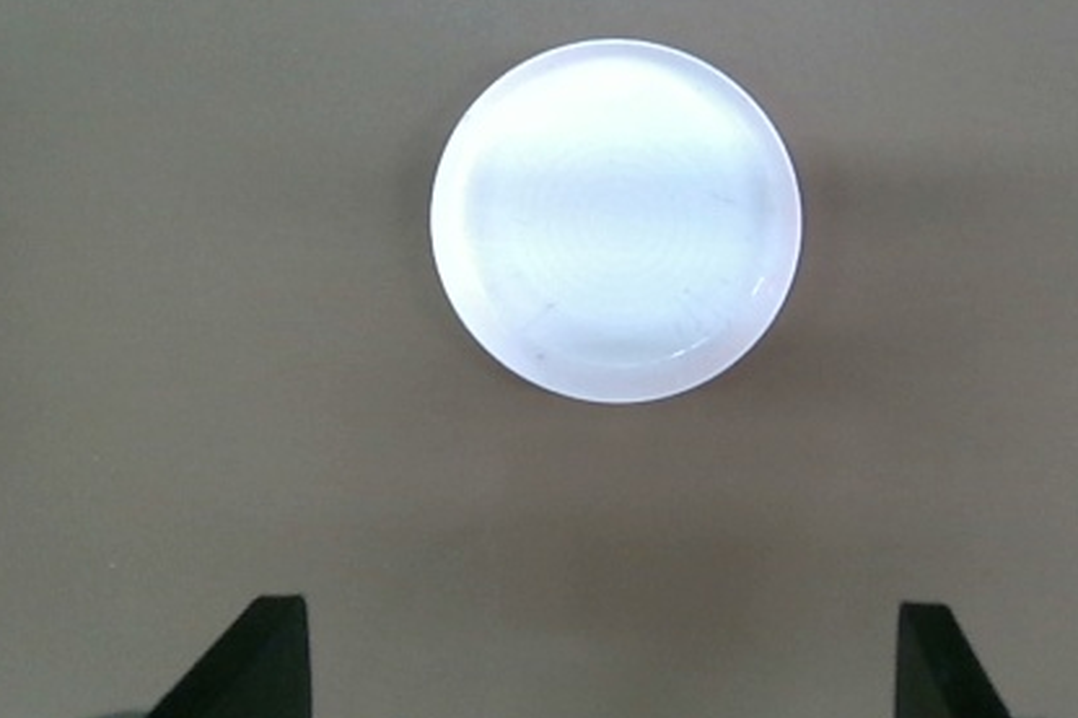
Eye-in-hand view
For my lab report, what is the width of the pink plate at (615, 219)?
Approximately 187 millimeters
